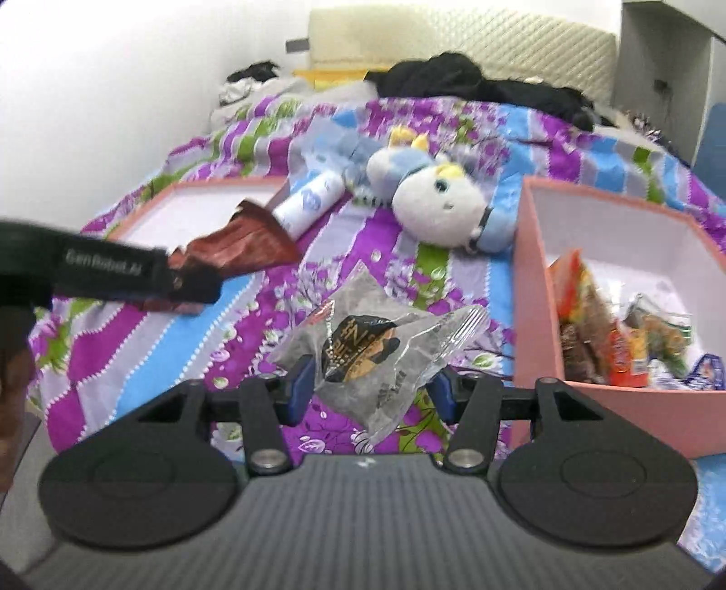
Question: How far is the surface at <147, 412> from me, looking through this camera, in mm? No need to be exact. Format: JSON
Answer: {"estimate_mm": 65}

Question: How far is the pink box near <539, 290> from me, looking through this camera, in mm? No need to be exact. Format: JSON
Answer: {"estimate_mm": 261}

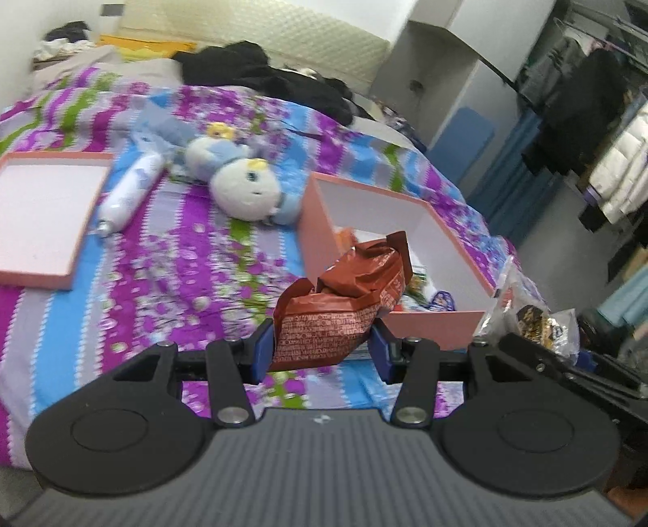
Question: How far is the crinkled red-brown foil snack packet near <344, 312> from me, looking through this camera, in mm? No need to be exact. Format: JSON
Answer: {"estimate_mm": 141}

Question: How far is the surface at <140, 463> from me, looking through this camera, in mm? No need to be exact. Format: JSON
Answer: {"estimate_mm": 38}

